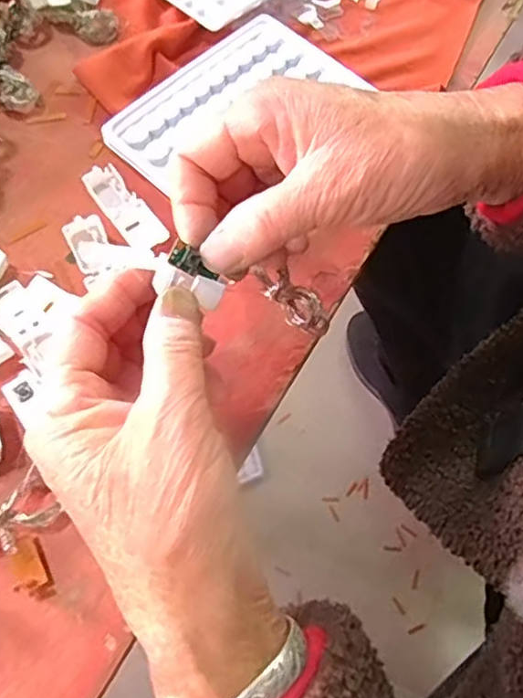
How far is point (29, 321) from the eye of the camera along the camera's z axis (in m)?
0.309

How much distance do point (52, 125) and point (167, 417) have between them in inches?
9.18

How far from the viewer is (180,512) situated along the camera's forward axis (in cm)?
19.8

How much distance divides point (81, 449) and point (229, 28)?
0.300m

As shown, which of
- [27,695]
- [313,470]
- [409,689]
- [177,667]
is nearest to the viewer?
[177,667]

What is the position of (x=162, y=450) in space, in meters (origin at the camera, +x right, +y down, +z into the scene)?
(-0.030, 0.031, 0.205)

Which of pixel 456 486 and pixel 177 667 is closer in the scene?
pixel 177 667

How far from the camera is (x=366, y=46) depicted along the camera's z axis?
1.286ft

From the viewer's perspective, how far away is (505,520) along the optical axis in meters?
0.337

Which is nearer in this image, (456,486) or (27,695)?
(27,695)

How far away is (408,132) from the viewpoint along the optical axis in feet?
0.728

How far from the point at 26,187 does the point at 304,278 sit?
0.157 metres

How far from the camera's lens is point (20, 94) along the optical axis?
1.186 ft

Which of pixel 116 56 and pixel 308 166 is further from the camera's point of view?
pixel 116 56

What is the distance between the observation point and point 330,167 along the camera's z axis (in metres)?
0.223

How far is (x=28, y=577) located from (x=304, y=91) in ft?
0.710

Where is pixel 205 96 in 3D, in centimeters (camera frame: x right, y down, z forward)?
(-3.1, -14.4, 35.5)

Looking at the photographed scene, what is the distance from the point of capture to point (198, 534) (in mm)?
198

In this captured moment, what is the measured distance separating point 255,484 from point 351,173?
63.5 cm

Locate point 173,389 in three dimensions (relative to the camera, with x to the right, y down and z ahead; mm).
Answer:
(-28, 13, 215)

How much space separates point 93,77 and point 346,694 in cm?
33.0

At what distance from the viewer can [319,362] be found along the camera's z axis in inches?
34.82

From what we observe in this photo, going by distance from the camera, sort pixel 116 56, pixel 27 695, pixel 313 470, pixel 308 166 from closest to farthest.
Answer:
pixel 308 166 < pixel 27 695 < pixel 116 56 < pixel 313 470
